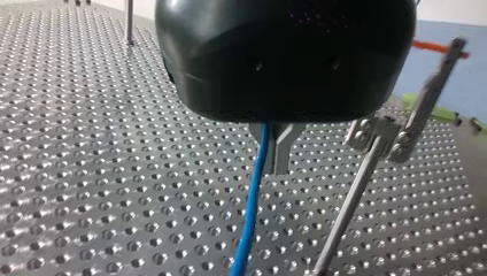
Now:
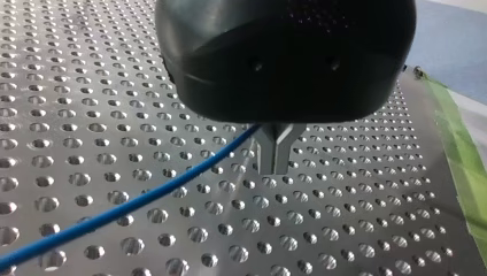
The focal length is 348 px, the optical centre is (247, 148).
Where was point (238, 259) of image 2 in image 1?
out of view
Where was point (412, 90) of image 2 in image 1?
[473, 159]
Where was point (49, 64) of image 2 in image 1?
[101, 230]
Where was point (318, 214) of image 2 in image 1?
out of view
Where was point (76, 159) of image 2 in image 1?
out of view
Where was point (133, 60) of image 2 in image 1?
[180, 195]
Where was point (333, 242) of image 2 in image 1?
out of view
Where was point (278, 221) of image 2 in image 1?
out of view
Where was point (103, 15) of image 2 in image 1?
[148, 132]
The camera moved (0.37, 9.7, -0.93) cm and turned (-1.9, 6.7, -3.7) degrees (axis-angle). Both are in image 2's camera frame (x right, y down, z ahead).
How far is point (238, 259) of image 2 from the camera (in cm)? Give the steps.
Match in image 1: out of view, so can't triangulate
Depth by eye: about 15.1 cm
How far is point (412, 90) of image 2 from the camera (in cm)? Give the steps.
Match in image 1: (473, 159)
Lens distortion: small
With the camera's turn undone = (473, 159) rotated by (1.9, -6.7, 3.7) degrees = (418, 159)
Disparity in y = 159 - 90 = 69 px
Pixels from centre = 159 - 148 = 11 px
Depth = (focal length * move down - pixels from centre * move ahead) / disparity = (348 * 9.7 - 11 * (-0.93)) / 69 = (3375.6 - (-10.23)) / 69 = 3385.83 / 69 = 49.1 cm
